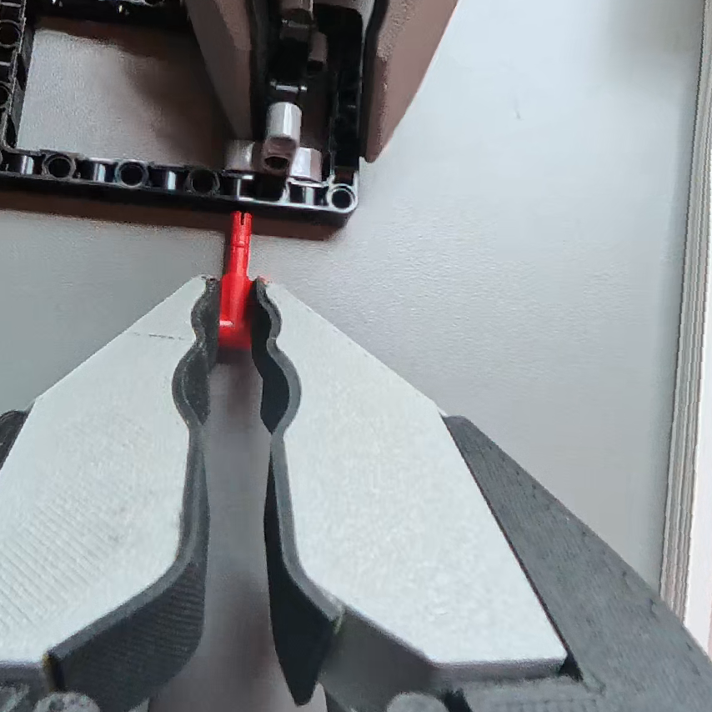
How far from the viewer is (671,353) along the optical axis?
17.6 cm

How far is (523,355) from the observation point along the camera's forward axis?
0.17 metres

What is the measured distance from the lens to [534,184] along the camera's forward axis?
0.18 meters

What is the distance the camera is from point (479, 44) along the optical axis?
18.5 cm

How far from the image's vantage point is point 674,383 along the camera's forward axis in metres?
0.17

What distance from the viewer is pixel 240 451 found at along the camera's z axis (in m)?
0.14

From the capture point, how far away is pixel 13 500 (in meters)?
0.07

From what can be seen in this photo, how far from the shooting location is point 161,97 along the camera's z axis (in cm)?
15.8

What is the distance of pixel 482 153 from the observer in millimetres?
178
